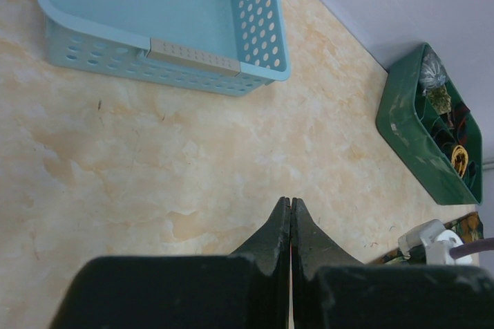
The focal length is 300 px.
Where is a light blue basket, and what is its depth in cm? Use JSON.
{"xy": [166, 46], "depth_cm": 22.8}
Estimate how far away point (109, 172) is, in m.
0.26
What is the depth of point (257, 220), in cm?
34.8
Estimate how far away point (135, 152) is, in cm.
27.6
